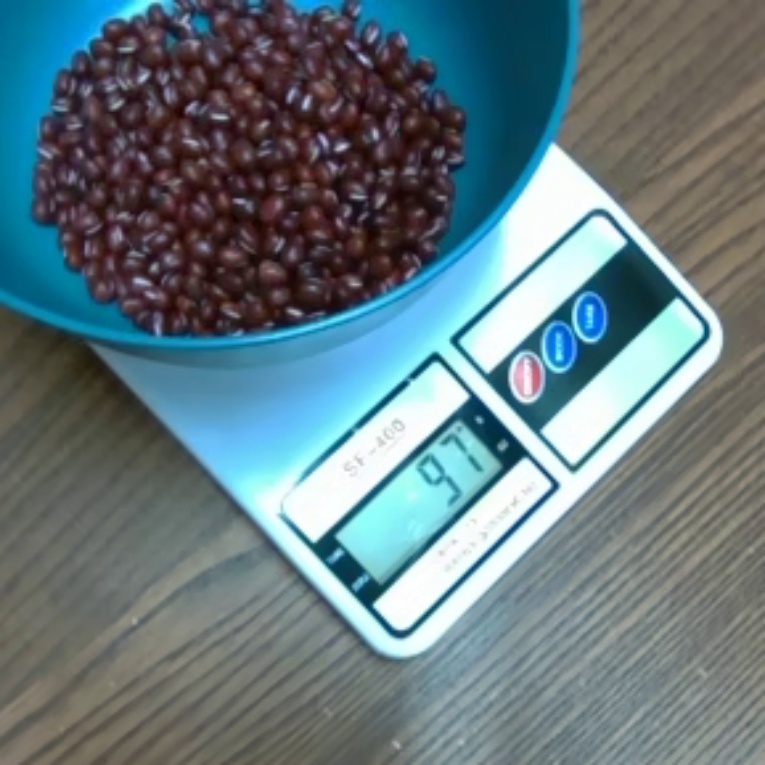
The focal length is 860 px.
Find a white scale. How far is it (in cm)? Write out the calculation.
Pixel: (406, 448)
Edges: (249, 512), (599, 189)
Apparent size = √((599 − 249)² + (512 − 189)²) = 476 px
Physical size ≈ 15.1 cm
Depth = focal length × physical size / apparent size = 860 × 15.1 / 476 = 27.3 cm
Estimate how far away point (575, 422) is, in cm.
26.6
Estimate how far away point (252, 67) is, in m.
0.247
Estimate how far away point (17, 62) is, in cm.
24.1
